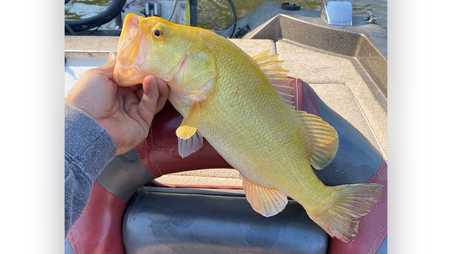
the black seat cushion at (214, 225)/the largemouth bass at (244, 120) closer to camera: the largemouth bass
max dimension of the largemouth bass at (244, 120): 0.406 meters
